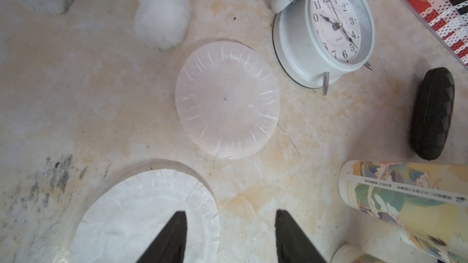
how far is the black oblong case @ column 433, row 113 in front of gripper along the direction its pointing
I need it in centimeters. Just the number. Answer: 20.4
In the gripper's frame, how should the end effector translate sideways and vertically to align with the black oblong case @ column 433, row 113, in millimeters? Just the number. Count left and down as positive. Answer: (-327, 43)
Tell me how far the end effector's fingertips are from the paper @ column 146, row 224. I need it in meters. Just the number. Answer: 0.108
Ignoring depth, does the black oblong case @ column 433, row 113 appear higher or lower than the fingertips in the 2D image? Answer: higher
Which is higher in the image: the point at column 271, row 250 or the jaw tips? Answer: the jaw tips
